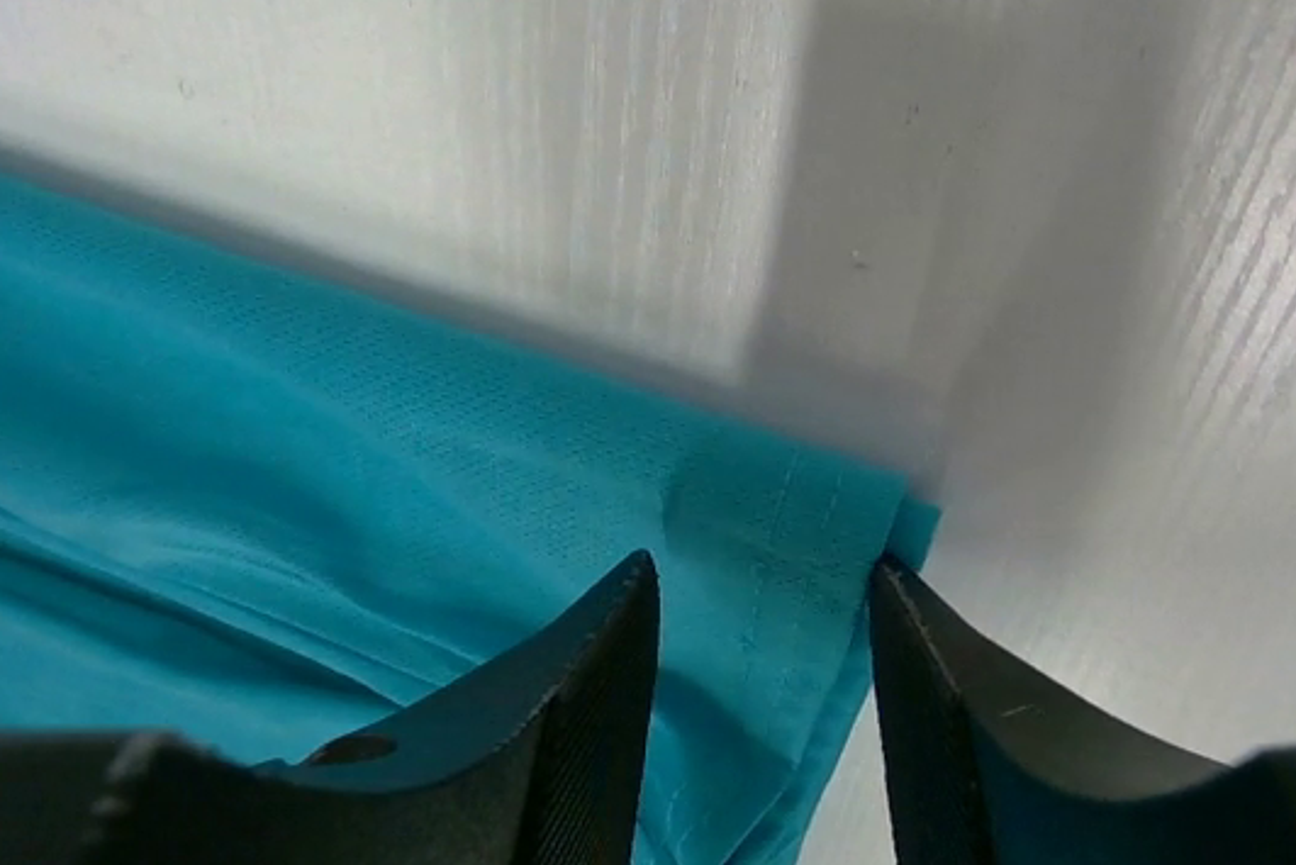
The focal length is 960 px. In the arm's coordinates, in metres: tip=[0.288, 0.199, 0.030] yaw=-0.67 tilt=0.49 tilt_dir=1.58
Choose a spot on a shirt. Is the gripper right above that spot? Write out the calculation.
Shirt: pixel (352, 478)
Going straight down, the gripper lands at: (776, 534)
Error right in the picture ≈ -0.080 m
Error up in the picture ≈ -0.002 m
Picture right, in the arm's axes = (cos(yaw), sin(yaw)) = (cos(-0.67), sin(-0.67)) = (0.784, -0.621)
Picture up, in the arm's axes = (-sin(yaw), cos(yaw)) = (0.621, 0.784)
Move = error right * picture right + error up * picture up = -0.080 * (0.784, -0.621) + (-0.002) * (0.621, 0.784) = (-0.064, 0.048) m
New position = tip + move = (0.288, 0.199) + (-0.064, 0.048) = (0.224, 0.247) m
Length of the move = sqrt((-0.064)^2 + 0.048^2) = 0.080 m
Lined up (within 0.02 m)? 0.080 >= 0.02, so no
